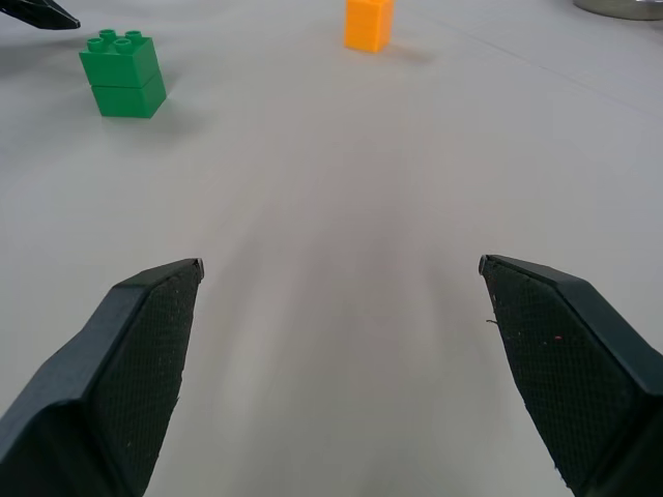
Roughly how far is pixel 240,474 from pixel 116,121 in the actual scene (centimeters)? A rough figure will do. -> 22
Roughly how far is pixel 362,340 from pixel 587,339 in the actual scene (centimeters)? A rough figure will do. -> 8
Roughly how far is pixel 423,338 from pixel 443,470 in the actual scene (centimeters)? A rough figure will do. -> 5
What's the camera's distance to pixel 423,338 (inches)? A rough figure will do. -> 5
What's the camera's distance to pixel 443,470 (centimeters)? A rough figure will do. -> 10
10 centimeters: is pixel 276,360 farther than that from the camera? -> yes
